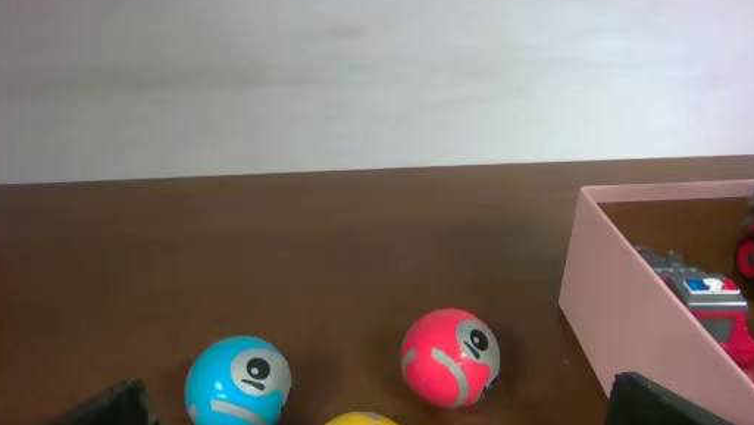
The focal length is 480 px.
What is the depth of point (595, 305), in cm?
31.1
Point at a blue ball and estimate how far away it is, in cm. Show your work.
Position in the image: (238, 386)
Edges: (188, 372), (282, 403)
Size in the image = sqrt((282 - 188)^2 + (403 - 372)^2) = 99 px
Actual size ≈ 5.3 cm
Distance = focal length * actual size / size in the image = 480 * 5.3 / 99 = 25.7 cm
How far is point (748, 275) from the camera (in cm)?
33.8
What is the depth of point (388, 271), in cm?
42.9
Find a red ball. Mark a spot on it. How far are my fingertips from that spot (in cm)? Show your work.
Where the fingertips would meet: at (380, 400), depth ≈ 9.5 cm
Red ball: at (450, 355), depth ≈ 26.8 cm
Ahead = object depth - fingertip depth = 26.8 - 9.5 = 17.3 cm
Right of the fingertips ≈ 3.8 cm
Down from the fingertips ≈ 3.5 cm
Distance = sqrt(ahead^2 + right^2 + down^2) = sqrt(17.3^2 + 3.8^2 + 3.5^2) = 18.1 cm
